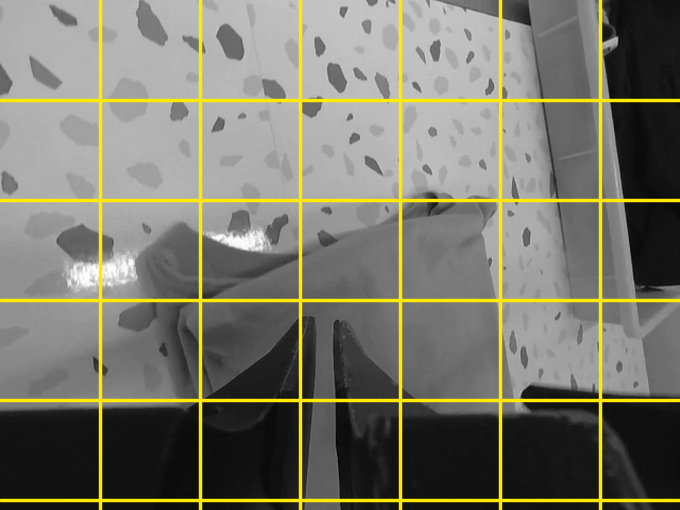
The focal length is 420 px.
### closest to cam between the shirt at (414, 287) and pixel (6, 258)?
pixel (6, 258)

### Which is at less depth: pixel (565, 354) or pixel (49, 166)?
pixel (49, 166)

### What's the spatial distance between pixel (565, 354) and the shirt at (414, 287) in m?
0.257 m

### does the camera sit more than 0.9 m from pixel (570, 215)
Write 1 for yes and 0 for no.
0

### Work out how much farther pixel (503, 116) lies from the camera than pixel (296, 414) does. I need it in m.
0.280 m

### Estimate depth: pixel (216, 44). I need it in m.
0.217 m

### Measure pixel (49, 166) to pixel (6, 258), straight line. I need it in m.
0.041 m

